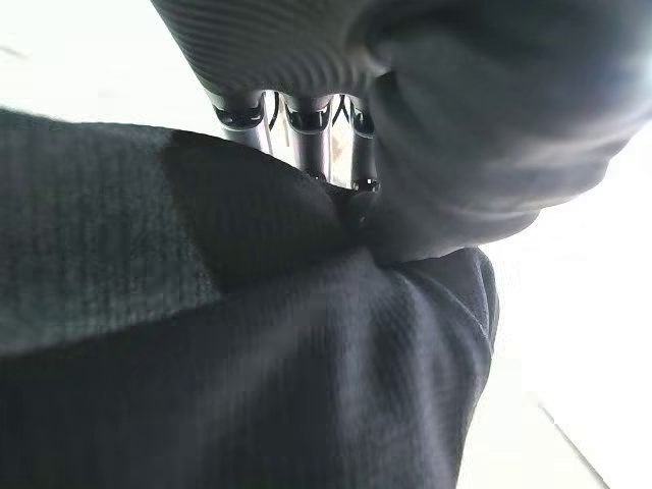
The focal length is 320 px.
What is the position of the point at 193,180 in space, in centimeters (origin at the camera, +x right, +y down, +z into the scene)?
(-3.4, -2.0, 7.6)

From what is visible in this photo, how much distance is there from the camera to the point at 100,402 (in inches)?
3.14

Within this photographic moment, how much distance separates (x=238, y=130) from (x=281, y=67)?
0.04 metres

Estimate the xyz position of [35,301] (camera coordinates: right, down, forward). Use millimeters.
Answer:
(-81, 9, 87)

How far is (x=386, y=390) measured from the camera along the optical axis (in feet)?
0.22

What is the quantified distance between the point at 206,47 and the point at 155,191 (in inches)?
1.26

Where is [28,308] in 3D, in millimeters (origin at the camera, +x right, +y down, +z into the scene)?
(-83, 11, 86)

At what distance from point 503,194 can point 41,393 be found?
11.4 cm

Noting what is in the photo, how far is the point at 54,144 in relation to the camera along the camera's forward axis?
0.07 m

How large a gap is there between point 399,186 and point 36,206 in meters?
0.08

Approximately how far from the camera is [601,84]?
0.131 ft

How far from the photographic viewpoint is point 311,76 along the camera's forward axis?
0.07 m

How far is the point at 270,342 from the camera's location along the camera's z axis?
0.07 m

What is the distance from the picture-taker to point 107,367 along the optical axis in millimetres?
86

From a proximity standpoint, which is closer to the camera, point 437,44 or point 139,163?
point 437,44

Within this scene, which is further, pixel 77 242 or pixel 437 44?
pixel 77 242

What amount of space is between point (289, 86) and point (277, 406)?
0.07 m

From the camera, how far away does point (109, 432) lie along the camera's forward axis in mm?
77

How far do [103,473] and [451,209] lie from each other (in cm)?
9.8

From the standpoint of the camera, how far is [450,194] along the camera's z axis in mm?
67
